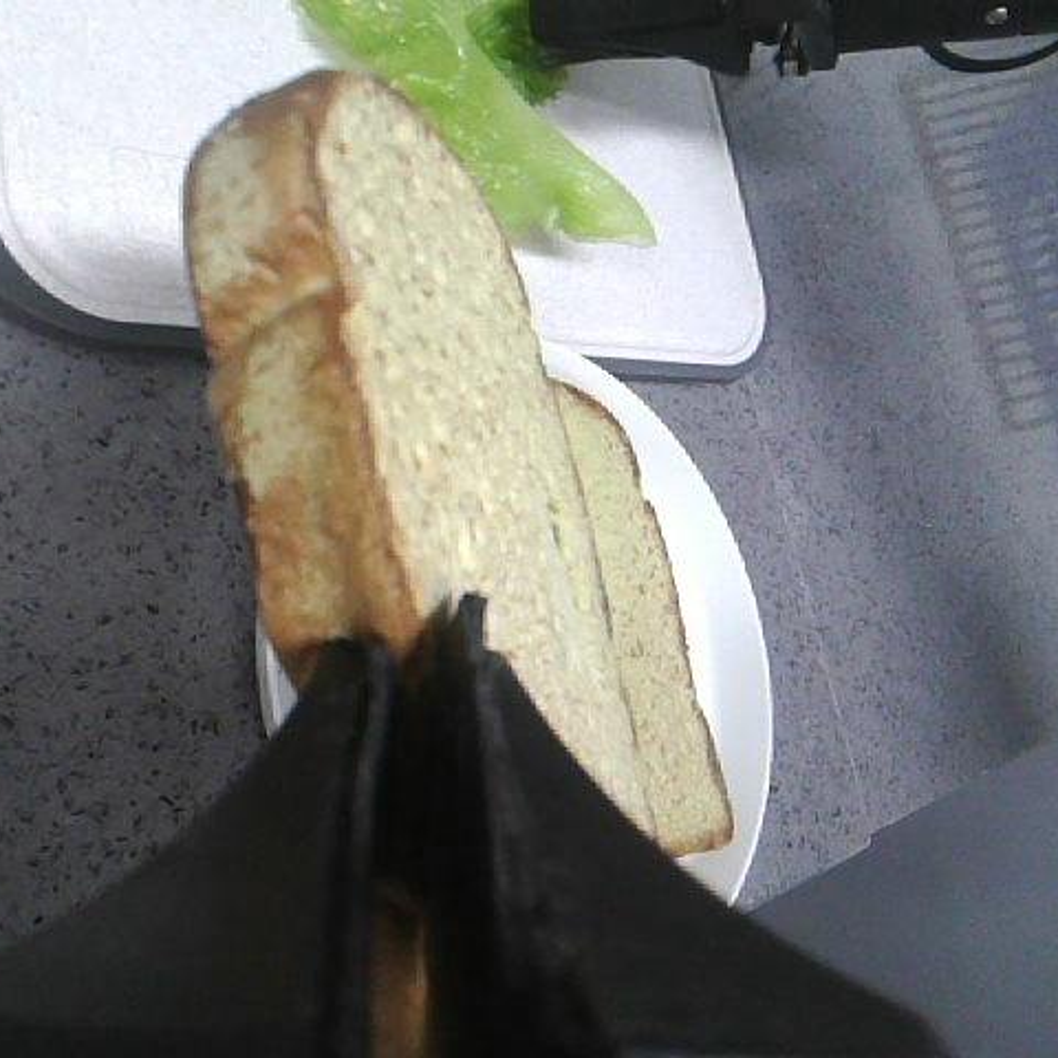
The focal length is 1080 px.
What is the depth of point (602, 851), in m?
0.08
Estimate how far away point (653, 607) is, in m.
0.29
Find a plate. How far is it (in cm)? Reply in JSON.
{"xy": [724, 633], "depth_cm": 35.3}
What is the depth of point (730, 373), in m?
0.41
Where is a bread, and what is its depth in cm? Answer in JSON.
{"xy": [684, 787], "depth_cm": 30.3}
